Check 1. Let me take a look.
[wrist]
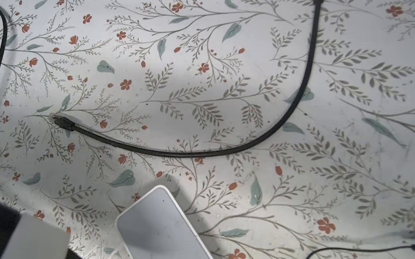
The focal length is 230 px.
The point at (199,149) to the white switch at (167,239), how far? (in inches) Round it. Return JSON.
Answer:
{"value_in": 4}
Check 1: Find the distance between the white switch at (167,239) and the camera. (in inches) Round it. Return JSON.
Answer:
{"value_in": 9}
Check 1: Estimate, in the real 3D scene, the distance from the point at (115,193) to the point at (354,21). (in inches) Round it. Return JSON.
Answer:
{"value_in": 14}
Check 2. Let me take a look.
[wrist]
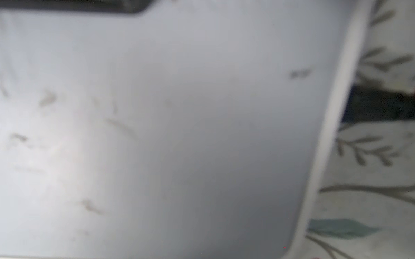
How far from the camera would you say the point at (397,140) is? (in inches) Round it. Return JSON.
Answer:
{"value_in": 3}
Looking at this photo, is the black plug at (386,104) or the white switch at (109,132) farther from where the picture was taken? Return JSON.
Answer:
{"value": "black plug"}
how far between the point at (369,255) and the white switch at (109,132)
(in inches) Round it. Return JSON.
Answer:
{"value_in": 4}
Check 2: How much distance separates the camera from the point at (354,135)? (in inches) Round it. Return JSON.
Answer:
{"value_in": 3}
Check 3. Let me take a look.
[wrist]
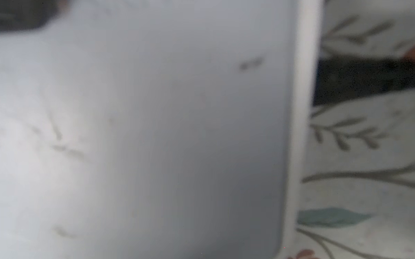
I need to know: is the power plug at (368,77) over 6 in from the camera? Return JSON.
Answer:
{"value": false}
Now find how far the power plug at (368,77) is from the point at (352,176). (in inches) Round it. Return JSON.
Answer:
{"value_in": 1}
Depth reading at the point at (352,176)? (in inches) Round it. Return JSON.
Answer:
{"value_in": 3}
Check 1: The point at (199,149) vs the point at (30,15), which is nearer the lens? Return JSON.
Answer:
{"value": "point at (199,149)"}
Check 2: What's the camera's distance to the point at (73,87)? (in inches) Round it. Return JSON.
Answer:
{"value_in": 2}
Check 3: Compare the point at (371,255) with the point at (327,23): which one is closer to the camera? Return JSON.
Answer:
{"value": "point at (327,23)"}
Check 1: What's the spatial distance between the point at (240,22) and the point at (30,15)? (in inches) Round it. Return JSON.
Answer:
{"value_in": 14}
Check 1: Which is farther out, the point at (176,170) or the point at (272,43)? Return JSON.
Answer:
{"value": "point at (272,43)"}
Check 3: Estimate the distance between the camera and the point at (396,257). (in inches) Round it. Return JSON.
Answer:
{"value_in": 4}
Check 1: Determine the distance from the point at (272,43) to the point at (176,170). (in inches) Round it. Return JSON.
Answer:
{"value_in": 8}
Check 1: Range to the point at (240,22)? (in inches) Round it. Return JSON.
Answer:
{"value_in": 13}
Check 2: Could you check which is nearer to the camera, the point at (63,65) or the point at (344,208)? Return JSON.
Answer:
{"value": "point at (63,65)"}
